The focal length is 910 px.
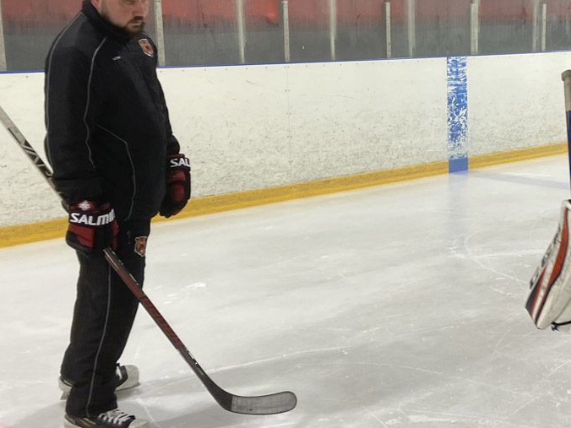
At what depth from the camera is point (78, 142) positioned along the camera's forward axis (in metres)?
2.22

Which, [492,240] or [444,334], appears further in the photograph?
[492,240]

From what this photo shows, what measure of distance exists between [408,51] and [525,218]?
2.36 meters

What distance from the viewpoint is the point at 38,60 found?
5433 mm

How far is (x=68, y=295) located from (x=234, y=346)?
994mm

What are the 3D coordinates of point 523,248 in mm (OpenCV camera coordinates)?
(1148, 168, 4309)

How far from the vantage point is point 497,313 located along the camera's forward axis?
10.9ft

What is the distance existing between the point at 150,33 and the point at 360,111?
1.46 metres

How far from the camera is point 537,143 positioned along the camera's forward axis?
7435mm

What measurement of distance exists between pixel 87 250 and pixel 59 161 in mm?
227

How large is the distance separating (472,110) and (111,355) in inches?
199

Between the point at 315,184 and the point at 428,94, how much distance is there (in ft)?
4.11

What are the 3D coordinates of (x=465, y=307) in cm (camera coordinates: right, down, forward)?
(68, 36, 341)

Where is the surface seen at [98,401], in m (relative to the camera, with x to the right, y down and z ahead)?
(-0.47, 0.48, 2.43)

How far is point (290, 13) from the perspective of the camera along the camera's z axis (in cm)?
630

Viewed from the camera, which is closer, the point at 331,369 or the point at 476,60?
the point at 331,369

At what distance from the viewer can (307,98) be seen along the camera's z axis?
600 cm

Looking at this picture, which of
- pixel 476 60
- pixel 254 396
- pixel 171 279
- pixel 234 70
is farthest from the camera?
pixel 476 60

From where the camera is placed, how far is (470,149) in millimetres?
6949

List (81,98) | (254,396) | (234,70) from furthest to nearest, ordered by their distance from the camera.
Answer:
1. (234,70)
2. (254,396)
3. (81,98)

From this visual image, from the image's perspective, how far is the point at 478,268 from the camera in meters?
3.96

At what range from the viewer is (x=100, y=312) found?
2390 millimetres
